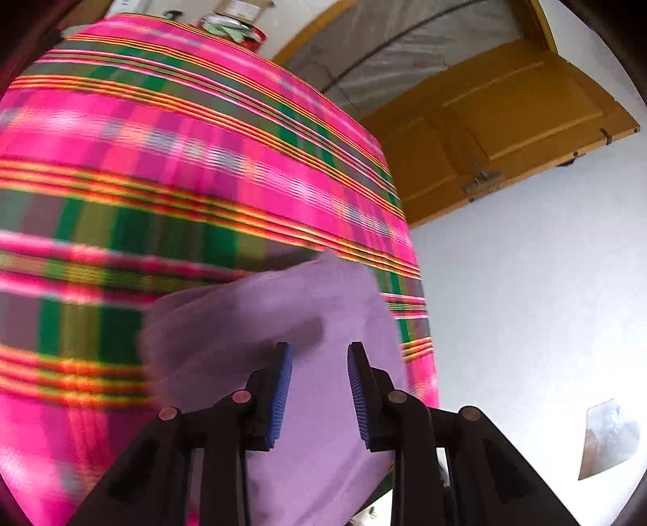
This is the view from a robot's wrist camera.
If you stretched a string from the surface at <408, 160> straight to the surface at <286, 125>, how long would it be? Measure in millimetres. No need to be exact. Just the number.
Answer:
1055
Camera distance of the surface at <205, 306>? Measure in millimetres. No need to be exact. Just the number.
Answer:
141
how far behind the surface at <155, 184>, depth-wise, is the surface at <421, 264>? Measure in millimetres. No need to be exact. Just the number.
Answer:
1111
Any idea how far the surface at <155, 184> is from the surface at <421, 264>? Measure in millimetres. No need to be exact. Just the number.
Answer:
1307
how far past the surface at <251, 176> is the surface at <256, 79>, depth-wise
Measure in millimetres. No need to be exact. Just the number.
Answer:
65
